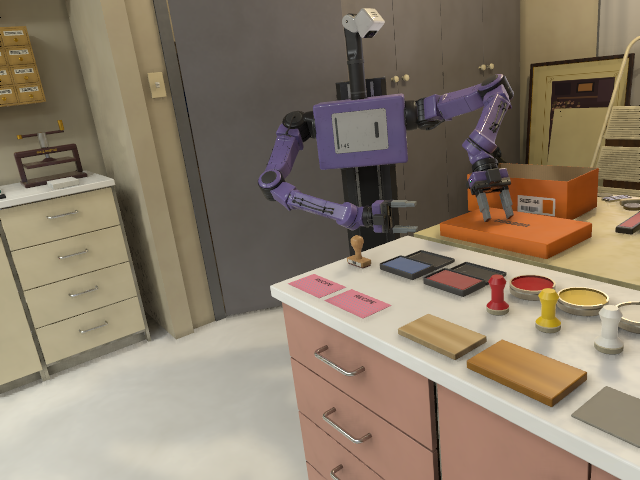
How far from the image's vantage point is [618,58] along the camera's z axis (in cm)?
327.9

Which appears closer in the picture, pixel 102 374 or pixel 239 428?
pixel 239 428

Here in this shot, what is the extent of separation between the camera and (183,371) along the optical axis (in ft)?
7.604

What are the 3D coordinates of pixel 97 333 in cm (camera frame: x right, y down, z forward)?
(-107.7, 45.3, 246.6)

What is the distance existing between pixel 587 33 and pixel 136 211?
10.441 ft

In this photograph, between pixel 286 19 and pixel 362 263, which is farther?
pixel 286 19

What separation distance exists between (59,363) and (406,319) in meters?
2.091

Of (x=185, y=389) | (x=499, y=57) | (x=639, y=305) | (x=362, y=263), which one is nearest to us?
(x=639, y=305)

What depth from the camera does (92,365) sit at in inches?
97.26

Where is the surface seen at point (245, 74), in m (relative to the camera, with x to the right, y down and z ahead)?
(-0.363, -0.807, 2.484)

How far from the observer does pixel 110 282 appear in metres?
2.459

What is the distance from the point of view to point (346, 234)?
9.220 feet

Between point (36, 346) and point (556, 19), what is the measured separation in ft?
12.668

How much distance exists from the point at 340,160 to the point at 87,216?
1.237 m

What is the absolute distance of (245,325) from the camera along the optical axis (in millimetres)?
2694

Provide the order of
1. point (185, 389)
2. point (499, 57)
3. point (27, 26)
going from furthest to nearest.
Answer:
point (499, 57) > point (27, 26) > point (185, 389)

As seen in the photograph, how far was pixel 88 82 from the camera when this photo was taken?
2.677 m

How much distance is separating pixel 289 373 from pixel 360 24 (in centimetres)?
142.0

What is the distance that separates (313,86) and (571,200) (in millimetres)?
1530

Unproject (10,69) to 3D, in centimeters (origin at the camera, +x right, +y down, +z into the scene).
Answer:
(-152.8, -84.2, 251.5)

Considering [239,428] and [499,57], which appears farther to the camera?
[499,57]

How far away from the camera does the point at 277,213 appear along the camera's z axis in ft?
8.874

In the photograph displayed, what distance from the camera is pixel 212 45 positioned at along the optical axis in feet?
7.941
